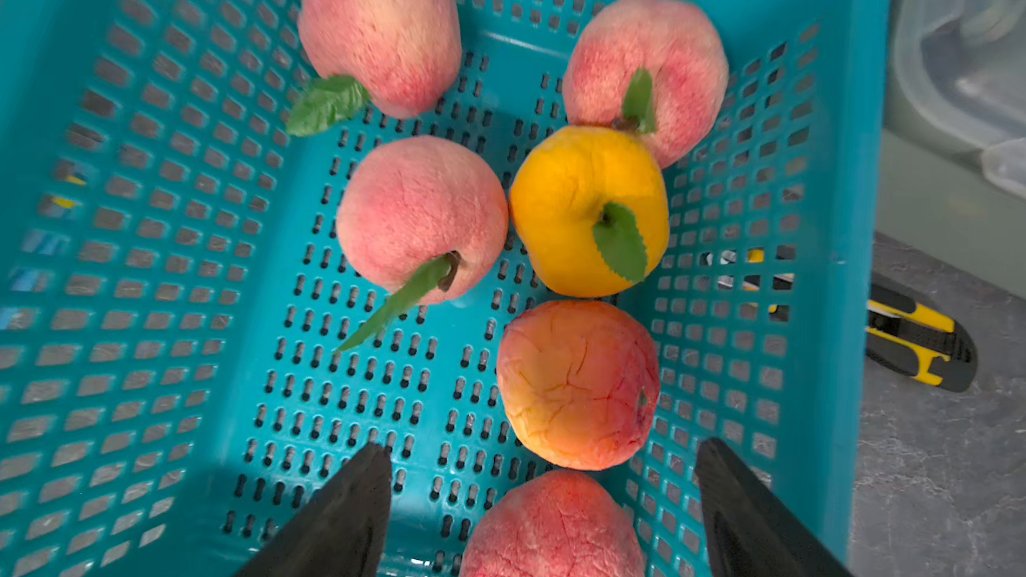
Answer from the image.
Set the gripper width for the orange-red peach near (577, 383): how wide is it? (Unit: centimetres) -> 7 centimetres
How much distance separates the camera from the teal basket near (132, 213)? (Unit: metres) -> 0.14 metres
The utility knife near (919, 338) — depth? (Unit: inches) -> 9 inches
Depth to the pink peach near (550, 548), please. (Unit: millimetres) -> 148 millimetres
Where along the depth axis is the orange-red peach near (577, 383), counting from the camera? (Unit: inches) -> 6 inches
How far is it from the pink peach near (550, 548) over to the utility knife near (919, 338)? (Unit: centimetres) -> 23 centimetres
